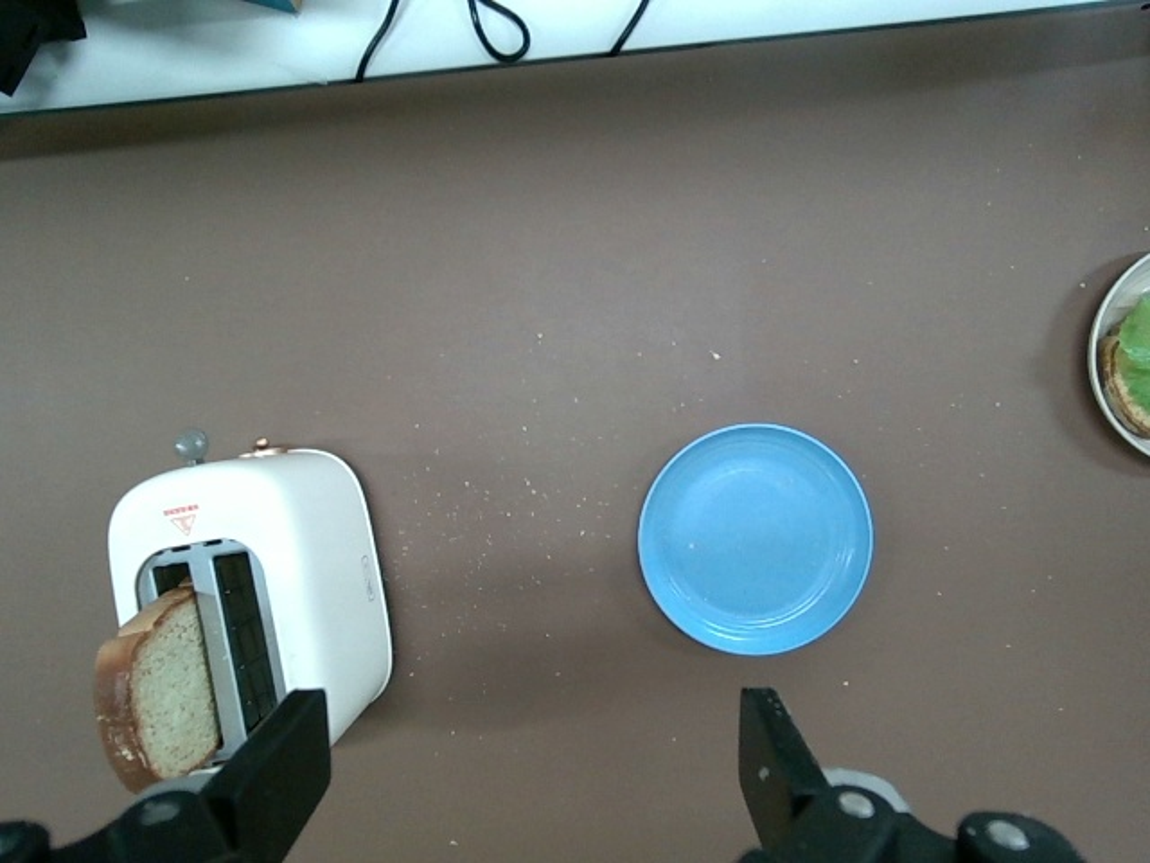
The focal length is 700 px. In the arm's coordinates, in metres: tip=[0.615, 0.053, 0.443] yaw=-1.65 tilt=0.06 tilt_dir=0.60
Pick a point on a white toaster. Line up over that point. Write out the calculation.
White toaster: at (322, 549)
Where the gripper would land: (588, 487)
Gap right in the image ≈ -0.189 m
Gap up in the image ≈ -0.029 m
Image right, in the arm's axes = (cos(yaw), sin(yaw)) = (cos(-1.65), sin(-1.65)) = (-0.079, -0.997)
Image up, in the arm's axes = (-sin(yaw), cos(yaw)) = (0.997, -0.079)
Move = gap right × image right + gap up × image up = -0.189 × (-0.079, -0.997) + (-0.029) × (0.997, -0.079) = (-0.014, 0.191) m
Target = tip + move = (0.615, 0.053) + (-0.014, 0.191) = (0.601, 0.244) m
Distance to move = √((-0.014)² + 0.191²) = 0.192 m
Lined up before the move (within 0.02 m)? 0.192 ≥ 0.02, so no
